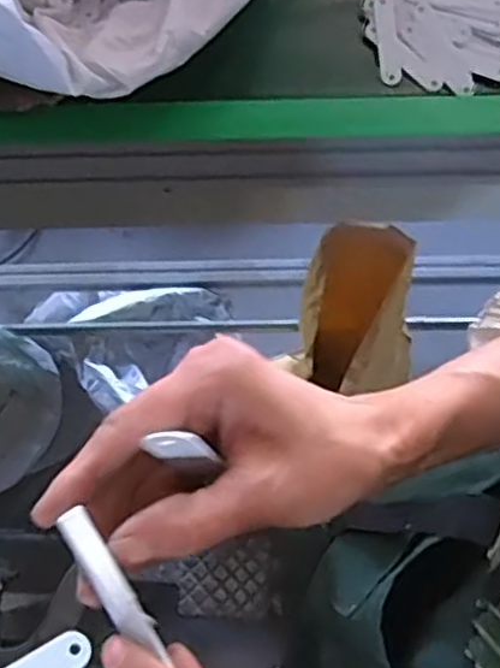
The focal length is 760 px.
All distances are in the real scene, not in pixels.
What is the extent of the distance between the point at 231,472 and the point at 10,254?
1.195 meters

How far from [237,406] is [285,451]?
0.91 inches

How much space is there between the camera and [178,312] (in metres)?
1.389

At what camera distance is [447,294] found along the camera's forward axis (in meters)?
1.413

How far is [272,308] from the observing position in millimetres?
1404

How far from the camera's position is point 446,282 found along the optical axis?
141.0 centimetres

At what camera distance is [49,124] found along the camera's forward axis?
66.5cm

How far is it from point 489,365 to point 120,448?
0.537 feet

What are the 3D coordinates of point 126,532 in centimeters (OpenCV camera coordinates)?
(-4.2, 6.7, 25.5)

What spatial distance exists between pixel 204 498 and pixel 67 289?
1.210 metres

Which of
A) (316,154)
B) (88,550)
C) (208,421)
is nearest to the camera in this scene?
(88,550)

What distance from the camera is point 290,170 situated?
0.716m

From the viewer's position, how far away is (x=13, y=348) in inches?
52.32

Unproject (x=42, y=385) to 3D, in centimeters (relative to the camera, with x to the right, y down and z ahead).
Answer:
(-38.0, 9.4, 136.3)

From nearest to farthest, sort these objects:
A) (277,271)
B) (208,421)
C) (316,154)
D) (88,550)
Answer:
1. (88,550)
2. (208,421)
3. (316,154)
4. (277,271)

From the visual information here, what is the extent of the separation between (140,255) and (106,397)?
0.903ft

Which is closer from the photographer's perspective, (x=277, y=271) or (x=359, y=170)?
(x=359, y=170)

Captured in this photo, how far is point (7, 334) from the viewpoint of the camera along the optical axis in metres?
1.316

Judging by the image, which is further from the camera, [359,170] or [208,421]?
[359,170]

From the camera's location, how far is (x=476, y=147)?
692 mm

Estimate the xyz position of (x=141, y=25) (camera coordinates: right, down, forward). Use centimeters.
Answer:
(-9.0, -25.0, 61.5)

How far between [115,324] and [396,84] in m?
0.766
